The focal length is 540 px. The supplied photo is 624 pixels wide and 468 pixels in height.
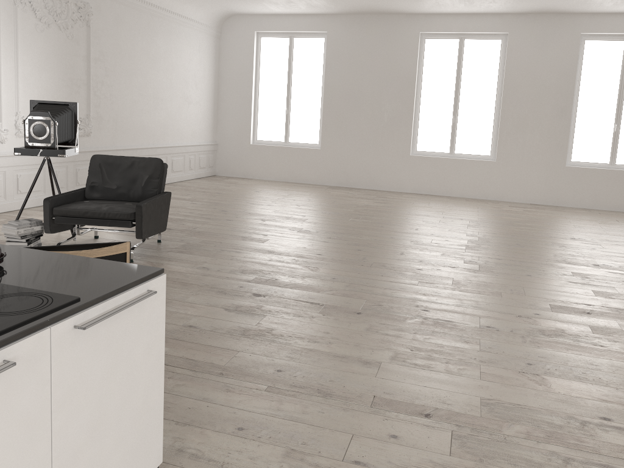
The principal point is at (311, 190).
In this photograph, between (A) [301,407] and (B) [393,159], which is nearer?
(A) [301,407]

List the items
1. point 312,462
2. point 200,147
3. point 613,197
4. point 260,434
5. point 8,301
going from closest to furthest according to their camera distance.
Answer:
point 8,301 → point 312,462 → point 260,434 → point 613,197 → point 200,147

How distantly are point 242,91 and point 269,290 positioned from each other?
889 cm

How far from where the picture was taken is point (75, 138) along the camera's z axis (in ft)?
20.1

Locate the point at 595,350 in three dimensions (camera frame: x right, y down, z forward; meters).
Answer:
(1.95, 1.10, 3.71)

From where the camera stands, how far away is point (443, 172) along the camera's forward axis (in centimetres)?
1163

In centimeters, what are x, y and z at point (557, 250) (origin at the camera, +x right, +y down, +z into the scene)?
(311, 76, 681)

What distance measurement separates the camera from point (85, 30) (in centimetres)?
848

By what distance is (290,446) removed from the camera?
2431mm

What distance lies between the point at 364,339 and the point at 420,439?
3.78 feet

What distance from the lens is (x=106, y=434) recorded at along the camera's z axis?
5.77 ft

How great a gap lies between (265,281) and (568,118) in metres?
8.46

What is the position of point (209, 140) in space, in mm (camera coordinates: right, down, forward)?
(-2423, -1197, 12787)

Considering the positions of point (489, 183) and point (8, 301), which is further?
point (489, 183)

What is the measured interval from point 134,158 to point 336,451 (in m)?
4.36

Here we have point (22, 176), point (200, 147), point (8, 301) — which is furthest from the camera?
point (200, 147)

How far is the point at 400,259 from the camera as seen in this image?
594cm

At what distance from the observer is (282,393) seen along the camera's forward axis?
9.52 feet

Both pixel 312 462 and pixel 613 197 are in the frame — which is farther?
pixel 613 197

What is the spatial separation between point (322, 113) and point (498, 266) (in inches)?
282

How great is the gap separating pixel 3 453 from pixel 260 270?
3872 millimetres

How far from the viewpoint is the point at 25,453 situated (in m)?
1.43

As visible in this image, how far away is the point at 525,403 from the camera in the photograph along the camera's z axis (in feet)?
9.62
